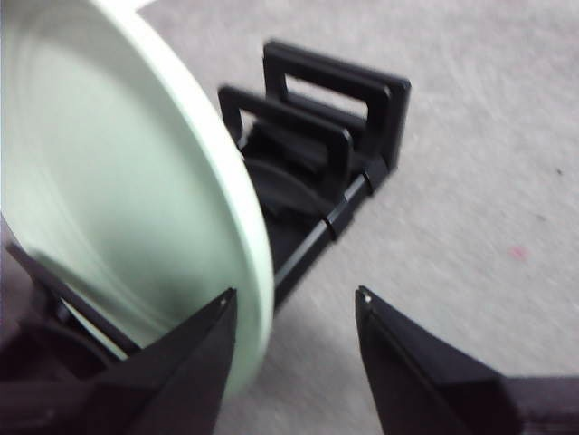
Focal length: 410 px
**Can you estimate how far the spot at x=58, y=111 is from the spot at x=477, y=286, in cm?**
24.9 cm

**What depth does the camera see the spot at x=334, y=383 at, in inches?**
9.0 in

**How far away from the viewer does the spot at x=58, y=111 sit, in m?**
0.184 m

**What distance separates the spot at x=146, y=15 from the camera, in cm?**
53.4 cm

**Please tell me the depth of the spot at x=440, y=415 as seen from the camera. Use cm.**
7.5 cm

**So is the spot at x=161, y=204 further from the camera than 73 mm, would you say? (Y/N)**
Y

